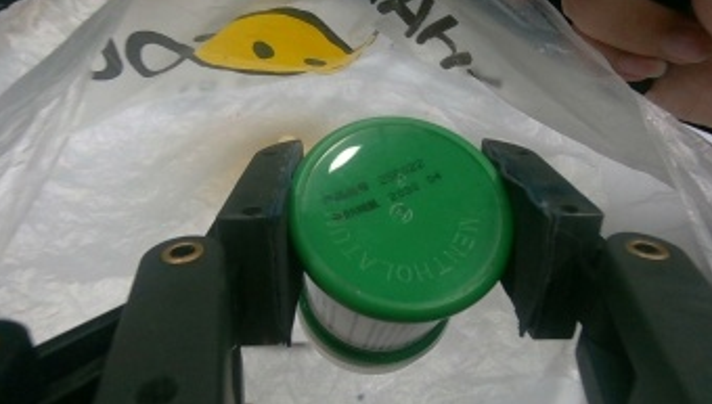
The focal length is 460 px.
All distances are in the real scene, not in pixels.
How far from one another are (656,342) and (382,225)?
0.126ft

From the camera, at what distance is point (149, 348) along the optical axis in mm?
48

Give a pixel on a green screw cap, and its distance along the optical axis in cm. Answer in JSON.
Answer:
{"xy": [401, 216], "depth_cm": 7.2}

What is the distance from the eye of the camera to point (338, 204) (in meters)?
0.072

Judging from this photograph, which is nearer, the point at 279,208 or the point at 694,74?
the point at 279,208

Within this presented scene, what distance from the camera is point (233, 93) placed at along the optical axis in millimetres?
333

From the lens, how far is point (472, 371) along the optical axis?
0.687 ft

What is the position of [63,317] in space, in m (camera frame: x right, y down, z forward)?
(-0.132, 0.052, 0.208)

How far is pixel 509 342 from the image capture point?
22.1 centimetres

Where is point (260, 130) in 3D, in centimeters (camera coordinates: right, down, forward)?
(-6.4, -4.8, 30.8)

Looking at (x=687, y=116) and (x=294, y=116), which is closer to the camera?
(x=687, y=116)

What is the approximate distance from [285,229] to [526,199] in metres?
0.038

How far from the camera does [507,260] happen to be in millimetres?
72

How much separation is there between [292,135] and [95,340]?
0.834 feet

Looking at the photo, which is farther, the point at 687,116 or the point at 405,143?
the point at 687,116

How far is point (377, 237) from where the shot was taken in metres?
0.070

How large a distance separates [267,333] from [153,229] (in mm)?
196

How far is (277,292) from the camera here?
0.071m
